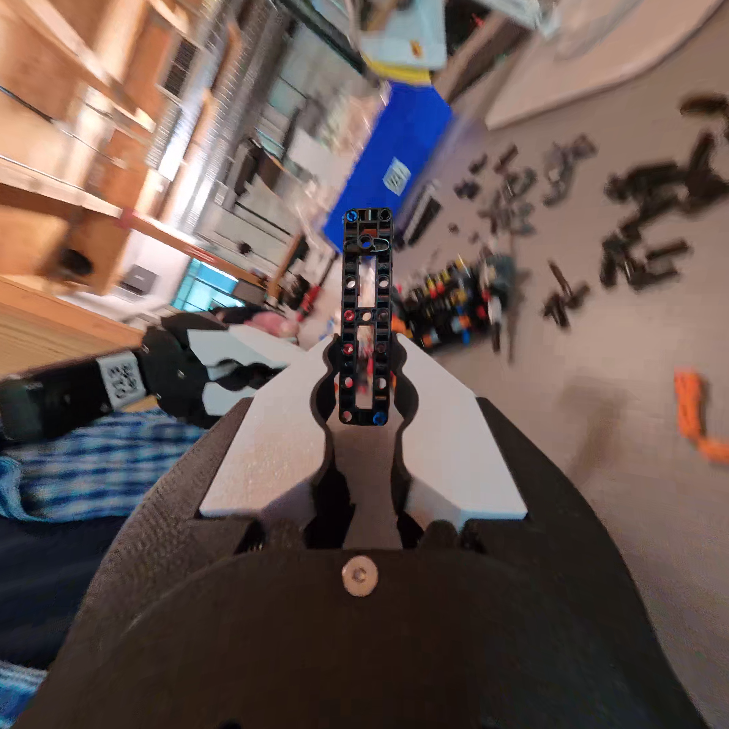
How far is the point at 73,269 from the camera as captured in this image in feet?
13.686

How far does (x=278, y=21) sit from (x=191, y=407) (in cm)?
740.5

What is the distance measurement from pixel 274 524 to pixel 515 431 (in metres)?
0.064

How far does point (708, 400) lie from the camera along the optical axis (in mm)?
109

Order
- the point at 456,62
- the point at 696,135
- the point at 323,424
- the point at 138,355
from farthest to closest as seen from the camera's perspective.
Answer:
the point at 456,62
the point at 138,355
the point at 696,135
the point at 323,424

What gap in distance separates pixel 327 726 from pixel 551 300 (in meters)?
0.199

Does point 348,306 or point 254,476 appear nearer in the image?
point 254,476

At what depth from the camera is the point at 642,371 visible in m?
0.129

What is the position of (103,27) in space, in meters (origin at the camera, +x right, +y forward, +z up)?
(-2.768, 3.248, 3.575)

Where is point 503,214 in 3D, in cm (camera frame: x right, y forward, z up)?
(11.5, 25.4, 12.5)

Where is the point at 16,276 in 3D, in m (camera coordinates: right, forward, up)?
(-4.102, 3.601, 1.039)

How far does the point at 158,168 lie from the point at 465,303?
5211 millimetres

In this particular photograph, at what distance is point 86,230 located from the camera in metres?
4.328

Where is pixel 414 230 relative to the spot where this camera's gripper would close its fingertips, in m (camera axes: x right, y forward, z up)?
(0.067, 0.261, 0.167)

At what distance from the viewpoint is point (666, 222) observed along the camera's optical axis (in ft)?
0.475

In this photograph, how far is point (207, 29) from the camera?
3557 millimetres

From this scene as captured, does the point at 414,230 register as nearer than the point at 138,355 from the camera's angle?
No

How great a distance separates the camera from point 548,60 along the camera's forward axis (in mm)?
293

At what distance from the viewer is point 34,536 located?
244 millimetres

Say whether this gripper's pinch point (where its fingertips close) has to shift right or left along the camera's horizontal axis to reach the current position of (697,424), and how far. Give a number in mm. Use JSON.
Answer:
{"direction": "right", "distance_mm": 115}

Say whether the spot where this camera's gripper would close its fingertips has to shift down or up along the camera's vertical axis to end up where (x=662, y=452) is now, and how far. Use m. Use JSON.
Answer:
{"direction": "down", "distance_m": 0.048}

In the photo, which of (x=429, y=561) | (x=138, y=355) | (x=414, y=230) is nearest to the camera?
(x=429, y=561)

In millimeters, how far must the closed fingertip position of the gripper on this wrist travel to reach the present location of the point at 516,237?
166

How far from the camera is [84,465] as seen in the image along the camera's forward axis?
11.04 inches

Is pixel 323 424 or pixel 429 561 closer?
pixel 429 561

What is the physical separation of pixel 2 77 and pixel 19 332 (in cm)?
382.7

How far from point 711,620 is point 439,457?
100 mm
